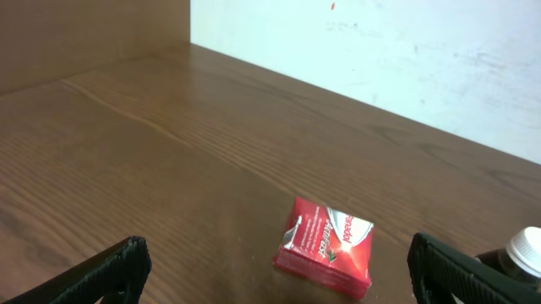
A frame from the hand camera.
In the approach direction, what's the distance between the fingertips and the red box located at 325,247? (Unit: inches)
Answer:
4.5
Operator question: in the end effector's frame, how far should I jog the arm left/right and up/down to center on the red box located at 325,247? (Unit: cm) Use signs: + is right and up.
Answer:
(4.9, -11.5)
